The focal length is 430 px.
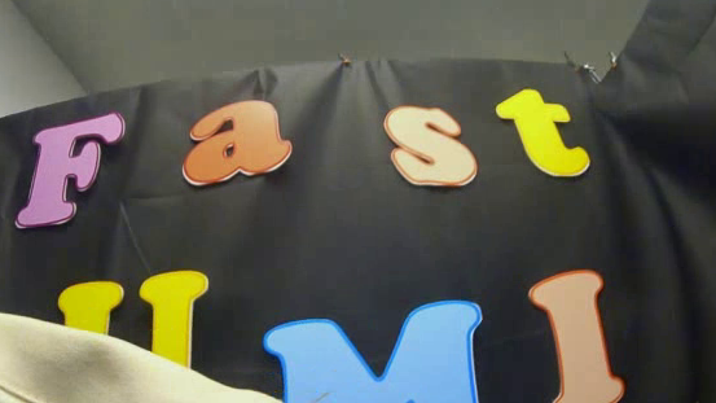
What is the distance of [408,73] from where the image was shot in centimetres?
97.9

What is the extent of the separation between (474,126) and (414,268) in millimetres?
401

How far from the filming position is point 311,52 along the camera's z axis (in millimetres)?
2560

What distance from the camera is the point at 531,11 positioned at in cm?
232.1

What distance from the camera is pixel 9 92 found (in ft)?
5.690

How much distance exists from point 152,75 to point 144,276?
2.452 meters

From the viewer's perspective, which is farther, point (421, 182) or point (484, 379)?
point (421, 182)

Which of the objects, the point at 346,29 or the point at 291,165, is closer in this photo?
the point at 291,165

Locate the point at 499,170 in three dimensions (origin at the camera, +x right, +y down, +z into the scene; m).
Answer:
(0.281, -0.073, 0.783)

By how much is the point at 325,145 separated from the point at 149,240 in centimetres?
40.0

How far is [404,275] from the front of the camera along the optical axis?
0.645 meters

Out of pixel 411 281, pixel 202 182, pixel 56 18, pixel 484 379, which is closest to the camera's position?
pixel 484 379

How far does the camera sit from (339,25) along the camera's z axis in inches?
94.20

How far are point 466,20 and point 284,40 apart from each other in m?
1.197

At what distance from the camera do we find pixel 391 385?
53.5 cm

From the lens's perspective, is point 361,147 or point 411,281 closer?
point 411,281

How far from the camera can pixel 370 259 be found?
0.662 m

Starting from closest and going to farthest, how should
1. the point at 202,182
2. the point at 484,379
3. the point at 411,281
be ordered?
the point at 484,379 < the point at 411,281 < the point at 202,182

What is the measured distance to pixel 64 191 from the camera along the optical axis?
73.0 cm

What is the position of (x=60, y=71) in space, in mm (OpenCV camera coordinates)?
(-1961, -1122, 2207)

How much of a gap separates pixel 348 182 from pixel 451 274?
0.862ft

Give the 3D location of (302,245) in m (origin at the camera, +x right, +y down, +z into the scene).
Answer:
(-0.091, 0.082, 0.676)

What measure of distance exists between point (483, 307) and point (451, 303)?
0.054 metres
